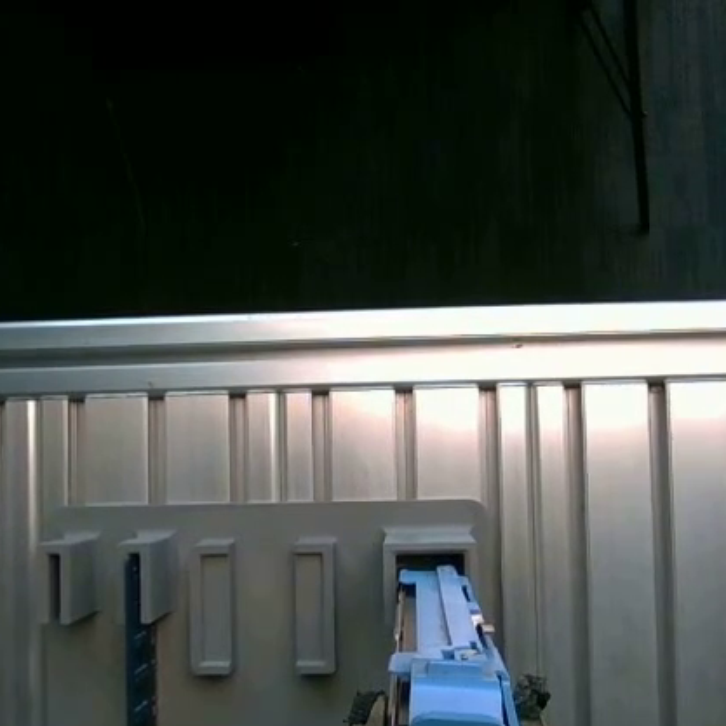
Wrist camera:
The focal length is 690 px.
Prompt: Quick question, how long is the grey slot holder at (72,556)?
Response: ~0.038 m

